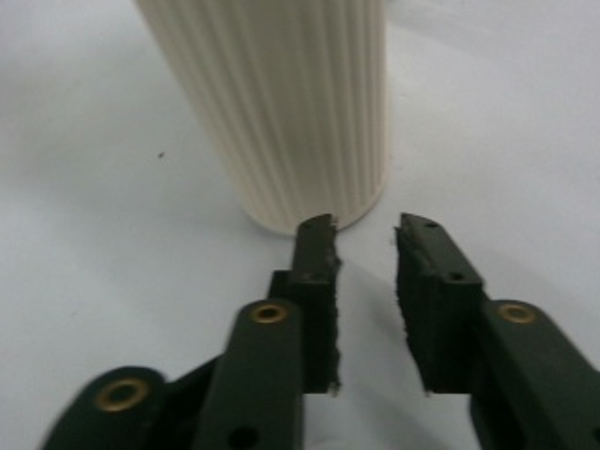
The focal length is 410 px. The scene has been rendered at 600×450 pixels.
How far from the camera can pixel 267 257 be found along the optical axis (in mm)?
138

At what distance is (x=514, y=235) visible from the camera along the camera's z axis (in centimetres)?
12.7

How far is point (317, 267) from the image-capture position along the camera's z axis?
78 millimetres

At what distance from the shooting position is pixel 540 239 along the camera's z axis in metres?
0.125

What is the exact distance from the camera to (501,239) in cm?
12.7

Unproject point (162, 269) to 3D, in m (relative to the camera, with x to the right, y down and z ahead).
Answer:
(-0.047, 0.015, 0.143)

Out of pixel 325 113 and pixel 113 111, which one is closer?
pixel 325 113

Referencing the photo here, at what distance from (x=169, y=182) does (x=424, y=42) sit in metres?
0.125

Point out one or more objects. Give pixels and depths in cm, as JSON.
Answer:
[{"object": "cream ribbed bottle", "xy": [282, 104], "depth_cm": 9.3}]

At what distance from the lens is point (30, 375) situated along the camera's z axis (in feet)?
0.434

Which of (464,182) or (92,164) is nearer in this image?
(464,182)

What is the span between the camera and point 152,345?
5.12 inches

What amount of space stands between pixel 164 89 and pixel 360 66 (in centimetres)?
12.3

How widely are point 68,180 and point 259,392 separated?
15.1 centimetres

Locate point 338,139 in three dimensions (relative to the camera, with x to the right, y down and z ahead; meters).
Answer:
(0.010, -0.022, 0.106)

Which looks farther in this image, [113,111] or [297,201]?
[113,111]

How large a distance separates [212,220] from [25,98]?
126 mm

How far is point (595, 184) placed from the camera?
131 millimetres
